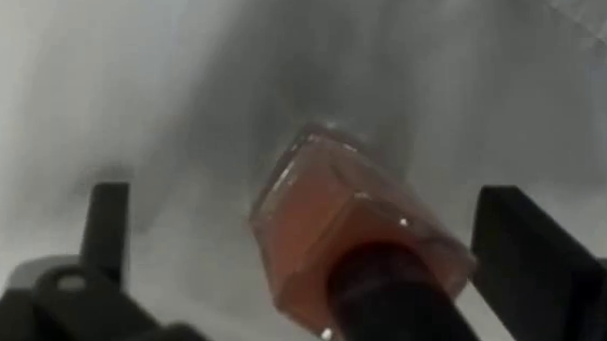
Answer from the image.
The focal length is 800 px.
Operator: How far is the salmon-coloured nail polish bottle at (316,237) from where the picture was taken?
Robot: 145 millimeters
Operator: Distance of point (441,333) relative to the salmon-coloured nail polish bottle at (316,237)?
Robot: 29 millimeters
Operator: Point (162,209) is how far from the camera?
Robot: 176 millimeters
